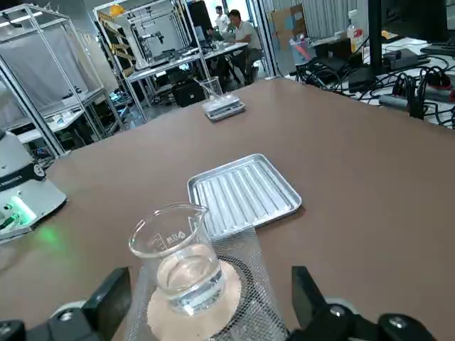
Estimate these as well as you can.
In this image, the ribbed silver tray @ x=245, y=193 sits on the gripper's right.
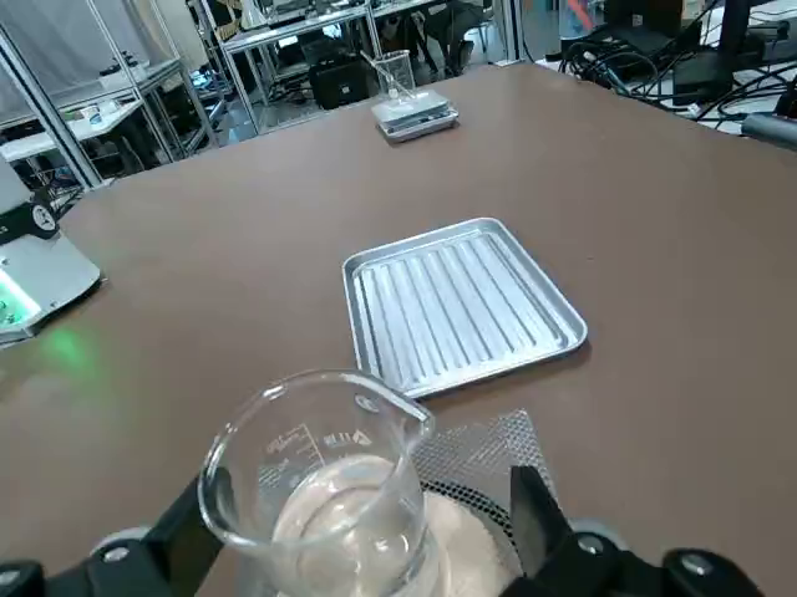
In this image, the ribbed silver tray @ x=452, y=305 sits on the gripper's right.
